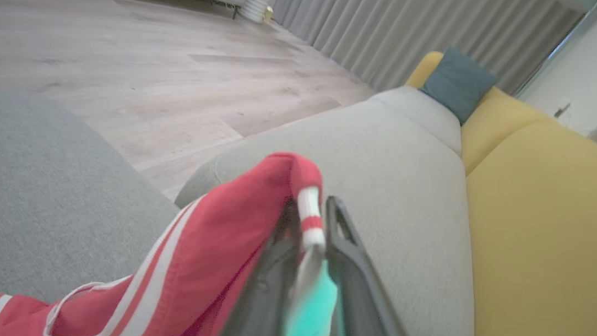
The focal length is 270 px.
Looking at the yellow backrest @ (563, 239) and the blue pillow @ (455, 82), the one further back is the blue pillow.
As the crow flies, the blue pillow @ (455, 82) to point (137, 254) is 249 cm.
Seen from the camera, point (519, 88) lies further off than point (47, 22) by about 145 cm.
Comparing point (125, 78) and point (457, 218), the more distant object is point (125, 78).
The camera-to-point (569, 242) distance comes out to 42 cm.
